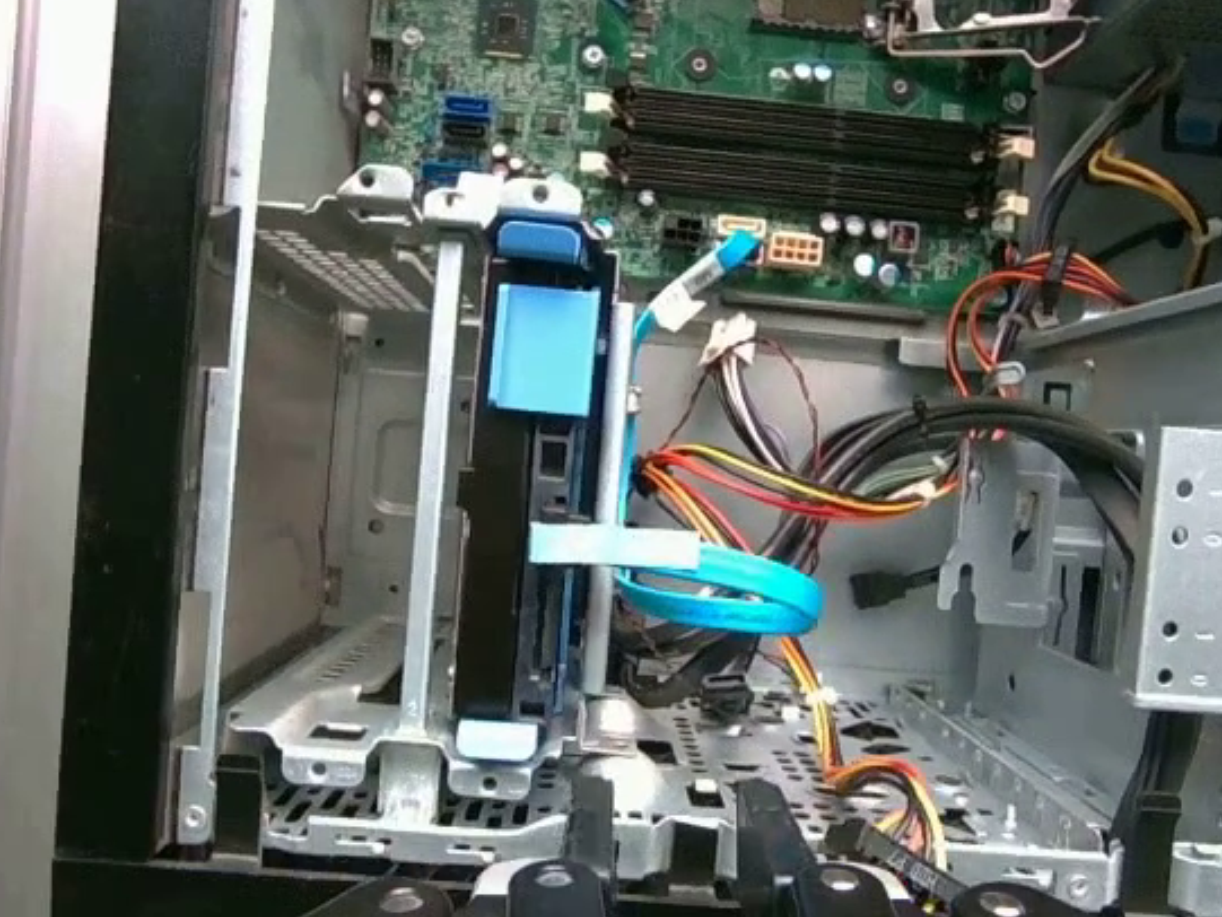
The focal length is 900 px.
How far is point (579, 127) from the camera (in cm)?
32.3
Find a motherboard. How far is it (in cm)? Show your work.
Pixel: (701, 71)
Opposite edges: (366, 100), (1023, 123)
Span in pixels = √((1023 - 366)² + (123 - 100)²) = 657 px
Physical span ≈ 23.9 cm
Distance from the camera = focal length × physical span / span in pixels = 900 × 23.9 / 657 = 32.7 cm
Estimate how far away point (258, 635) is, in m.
0.253
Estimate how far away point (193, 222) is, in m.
0.167
